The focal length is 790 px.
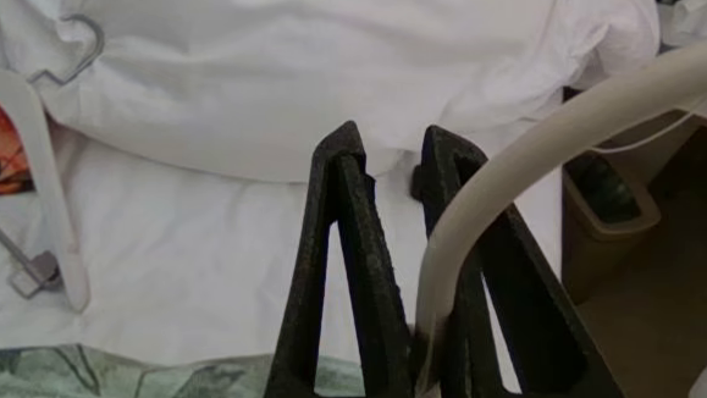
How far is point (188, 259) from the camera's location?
2.811ft

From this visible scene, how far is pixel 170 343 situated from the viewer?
2.598 ft

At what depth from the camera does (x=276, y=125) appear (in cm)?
85.7

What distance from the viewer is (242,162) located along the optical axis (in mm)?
902

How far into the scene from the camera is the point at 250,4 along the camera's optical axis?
802 mm

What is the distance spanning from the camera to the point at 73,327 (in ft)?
2.56

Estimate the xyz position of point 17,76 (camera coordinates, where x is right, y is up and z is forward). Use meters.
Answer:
(-0.365, 0.134, 0.847)

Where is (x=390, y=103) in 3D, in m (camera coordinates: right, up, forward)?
(0.039, 0.107, 0.878)

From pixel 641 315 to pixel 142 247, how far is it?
115.9 cm

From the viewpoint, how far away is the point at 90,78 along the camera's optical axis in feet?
2.78

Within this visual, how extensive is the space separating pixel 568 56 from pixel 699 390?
0.56 m

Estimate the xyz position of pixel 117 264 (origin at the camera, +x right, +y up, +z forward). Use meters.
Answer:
(-0.250, -0.068, 0.833)

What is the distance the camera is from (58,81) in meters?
0.86

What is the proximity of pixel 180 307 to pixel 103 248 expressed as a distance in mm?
107

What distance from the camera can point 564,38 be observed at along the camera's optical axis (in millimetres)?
956

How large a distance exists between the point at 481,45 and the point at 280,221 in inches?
12.08
